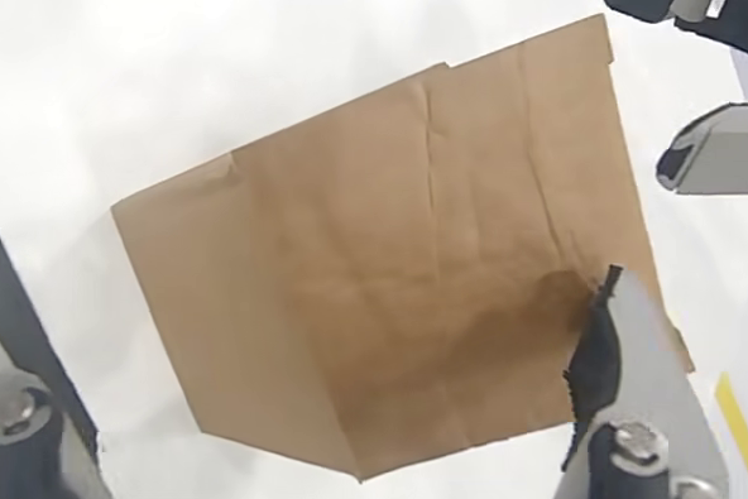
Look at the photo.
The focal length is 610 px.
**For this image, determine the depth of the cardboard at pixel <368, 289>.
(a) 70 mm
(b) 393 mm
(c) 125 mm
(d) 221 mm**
c

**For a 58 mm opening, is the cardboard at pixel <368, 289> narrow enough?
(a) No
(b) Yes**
a

